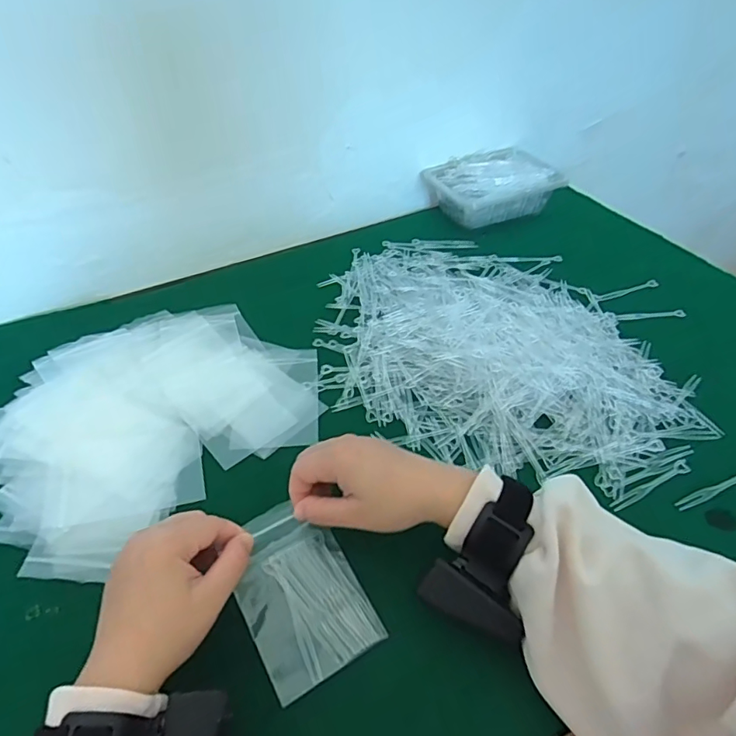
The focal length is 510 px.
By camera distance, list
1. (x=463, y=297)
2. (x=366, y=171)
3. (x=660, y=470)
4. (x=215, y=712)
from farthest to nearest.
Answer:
(x=366, y=171)
(x=463, y=297)
(x=660, y=470)
(x=215, y=712)

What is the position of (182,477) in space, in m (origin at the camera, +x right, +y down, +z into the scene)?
(-0.161, 0.095, 0.446)

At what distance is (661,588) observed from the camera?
0.990 feet

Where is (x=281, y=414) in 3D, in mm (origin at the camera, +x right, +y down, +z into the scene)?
(-84, 46, 498)

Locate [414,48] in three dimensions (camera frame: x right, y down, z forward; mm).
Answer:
(76, -527, 841)

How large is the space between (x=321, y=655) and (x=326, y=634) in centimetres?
1.3

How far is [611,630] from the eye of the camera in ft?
0.98

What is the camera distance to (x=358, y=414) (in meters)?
0.50

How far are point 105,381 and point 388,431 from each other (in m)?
0.27

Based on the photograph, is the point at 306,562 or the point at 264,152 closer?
the point at 306,562

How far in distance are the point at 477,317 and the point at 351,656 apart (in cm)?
34.0

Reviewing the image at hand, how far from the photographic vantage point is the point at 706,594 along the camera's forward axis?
29.6cm

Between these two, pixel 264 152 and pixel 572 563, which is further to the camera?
pixel 264 152

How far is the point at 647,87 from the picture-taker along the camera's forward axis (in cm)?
126.5

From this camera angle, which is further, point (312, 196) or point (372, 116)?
point (372, 116)

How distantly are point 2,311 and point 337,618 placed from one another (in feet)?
1.77

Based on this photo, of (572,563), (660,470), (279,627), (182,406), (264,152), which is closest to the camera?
(572,563)

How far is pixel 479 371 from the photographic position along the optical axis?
1.630 ft

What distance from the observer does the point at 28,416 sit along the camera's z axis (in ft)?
1.51

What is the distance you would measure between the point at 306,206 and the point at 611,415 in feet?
1.55

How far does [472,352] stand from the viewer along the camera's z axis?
50.7 centimetres

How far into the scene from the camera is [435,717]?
34.1 centimetres

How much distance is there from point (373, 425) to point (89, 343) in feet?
0.99
